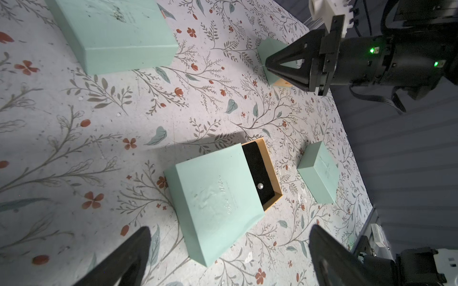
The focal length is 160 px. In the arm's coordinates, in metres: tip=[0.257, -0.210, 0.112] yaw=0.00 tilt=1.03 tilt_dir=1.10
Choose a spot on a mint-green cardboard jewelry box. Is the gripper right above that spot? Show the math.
Mint-green cardboard jewelry box: at (213, 193)
Where the gripper would land: (171, 226)
Gap right in the picture ≈ 0.026 m
Gap up in the picture ≈ 0.029 m
Picture right, in the arm's axes = (cos(yaw), sin(yaw)) = (cos(0.00), sin(0.00)) = (1.000, 0.000)
Picture up, in the arm's axes = (-sin(yaw), cos(yaw)) = (0.000, 1.000)
Move = gap right * picture right + gap up * picture up = 0.026 * (1.000, 0.000) + 0.029 * (0.000, 1.000) = (0.026, 0.029) m
Goal = tip + move = (0.257, -0.210) + (0.026, 0.029) = (0.283, -0.181) m
Distance to move = sqrt(0.026^2 + 0.029^2) = 0.039 m
Lined up (within 0.02 m)? 0.039 >= 0.02, so no
